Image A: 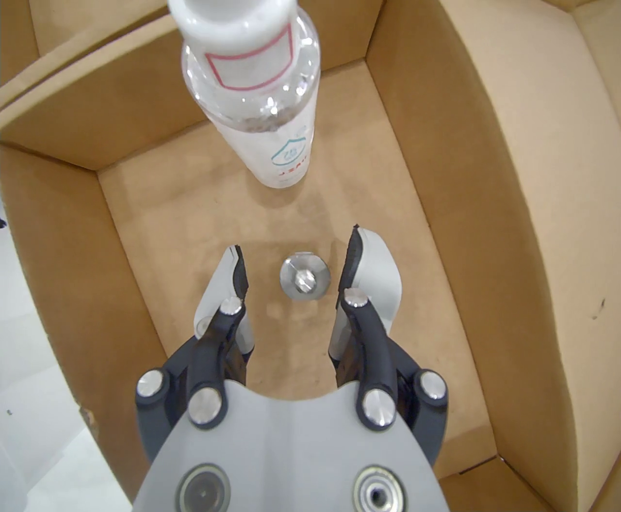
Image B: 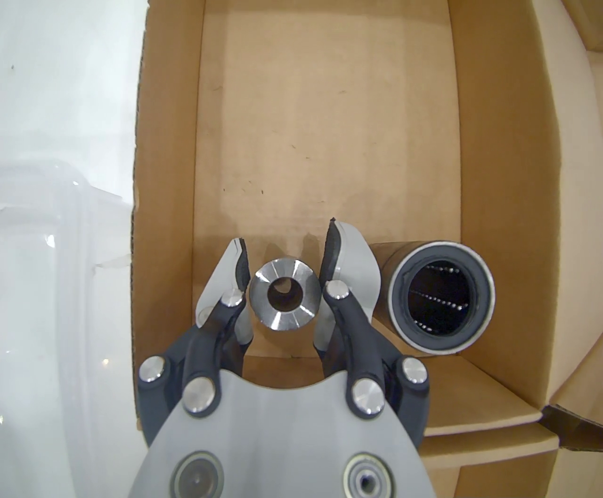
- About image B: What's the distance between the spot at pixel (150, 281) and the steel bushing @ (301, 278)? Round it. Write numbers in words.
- Eight centimetres
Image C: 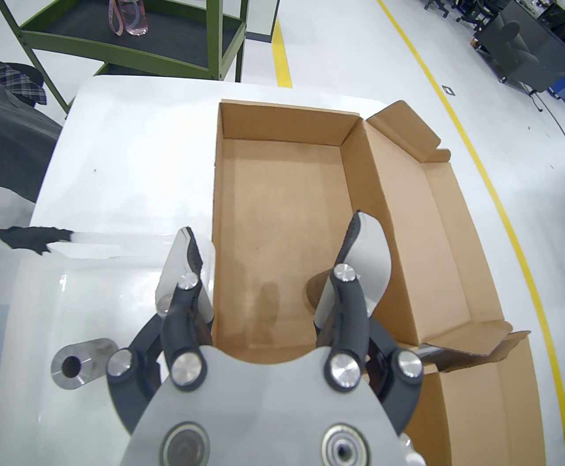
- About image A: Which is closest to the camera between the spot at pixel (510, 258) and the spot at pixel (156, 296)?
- The spot at pixel (510, 258)
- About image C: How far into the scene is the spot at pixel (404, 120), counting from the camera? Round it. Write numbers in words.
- Thirty-three centimetres
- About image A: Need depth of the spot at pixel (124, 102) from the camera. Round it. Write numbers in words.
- Twelve centimetres
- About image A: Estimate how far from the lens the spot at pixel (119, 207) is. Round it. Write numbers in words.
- Sixteen centimetres
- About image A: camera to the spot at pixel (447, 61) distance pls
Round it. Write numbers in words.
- Ten centimetres
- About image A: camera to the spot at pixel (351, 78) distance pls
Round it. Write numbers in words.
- Fifteen centimetres
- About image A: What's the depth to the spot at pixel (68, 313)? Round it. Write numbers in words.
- Eleven centimetres
